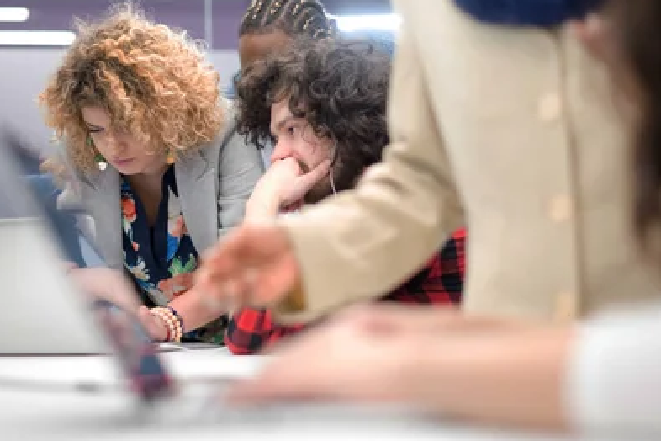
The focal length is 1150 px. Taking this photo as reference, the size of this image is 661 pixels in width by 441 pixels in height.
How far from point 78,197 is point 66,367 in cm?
117

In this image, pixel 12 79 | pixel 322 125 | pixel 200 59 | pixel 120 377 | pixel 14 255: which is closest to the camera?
pixel 120 377

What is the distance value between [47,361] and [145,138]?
1230 mm

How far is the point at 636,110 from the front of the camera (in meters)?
0.71

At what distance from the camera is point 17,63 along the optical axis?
5136mm

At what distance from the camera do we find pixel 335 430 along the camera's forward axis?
1.70 feet

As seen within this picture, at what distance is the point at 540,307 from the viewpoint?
3.18 feet

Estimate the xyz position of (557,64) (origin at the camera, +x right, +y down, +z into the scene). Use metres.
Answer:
(0.19, -0.13, 0.96)

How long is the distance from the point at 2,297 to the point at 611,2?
1113 millimetres

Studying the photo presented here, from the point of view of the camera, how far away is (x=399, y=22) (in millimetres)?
1127

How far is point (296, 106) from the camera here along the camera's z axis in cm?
222

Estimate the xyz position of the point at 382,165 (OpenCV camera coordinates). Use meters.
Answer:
(0.05, -0.05, 1.04)

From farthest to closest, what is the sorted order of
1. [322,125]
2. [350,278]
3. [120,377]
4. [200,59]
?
[200,59] > [322,125] > [350,278] > [120,377]

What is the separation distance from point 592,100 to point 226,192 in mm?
1571

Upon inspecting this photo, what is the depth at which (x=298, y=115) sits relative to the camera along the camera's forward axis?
223cm

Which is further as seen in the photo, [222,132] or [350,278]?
[222,132]

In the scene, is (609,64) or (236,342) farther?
(236,342)

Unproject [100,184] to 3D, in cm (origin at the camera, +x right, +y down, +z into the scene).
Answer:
(-50, -8, 248)

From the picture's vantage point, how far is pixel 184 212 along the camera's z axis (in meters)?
2.37

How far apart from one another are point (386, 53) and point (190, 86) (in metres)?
0.51

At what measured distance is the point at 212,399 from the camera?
633mm

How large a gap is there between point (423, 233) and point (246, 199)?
142cm

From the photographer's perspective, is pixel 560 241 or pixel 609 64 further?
pixel 560 241
